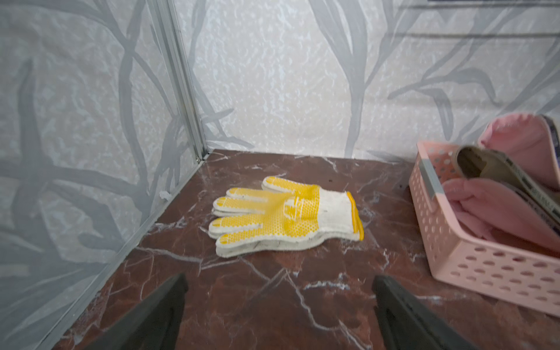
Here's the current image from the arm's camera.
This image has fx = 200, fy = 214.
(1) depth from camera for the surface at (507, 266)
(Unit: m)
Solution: In this image, the depth of the surface at (507, 266) is roughly 0.194m.
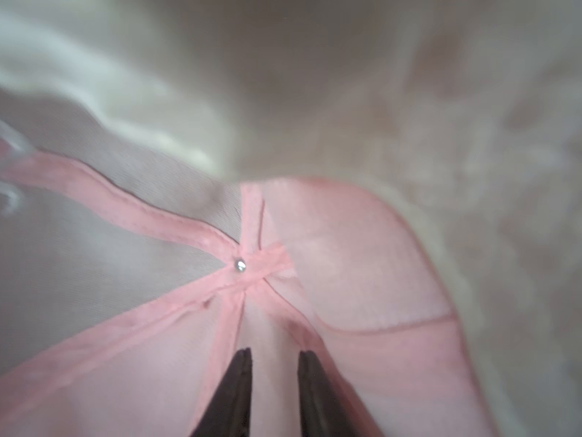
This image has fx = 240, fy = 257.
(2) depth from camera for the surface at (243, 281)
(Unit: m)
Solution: In this image, the depth of the surface at (243, 281) is roughly 0.128m.
